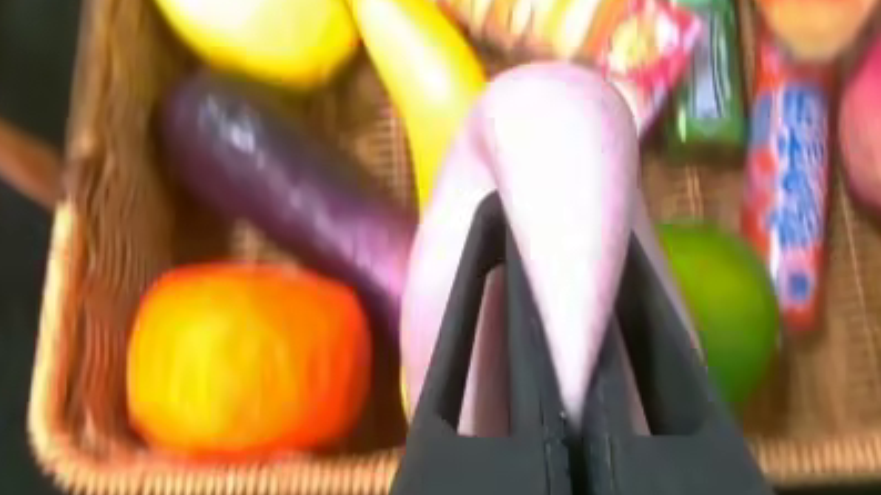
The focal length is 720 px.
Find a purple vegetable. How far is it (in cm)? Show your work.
Location: (260, 169)
Edges: (268, 235), (331, 147)
Size in pixels = √((331 - 268)² + (235 - 147)²) = 108 px
Actual size ≈ 3.7 cm
Distance = focal length × actual size / size in pixels = 720 × 3.7 / 108 = 24.7 cm
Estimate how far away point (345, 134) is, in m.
0.29
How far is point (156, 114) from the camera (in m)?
0.26
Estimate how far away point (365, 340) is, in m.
0.23
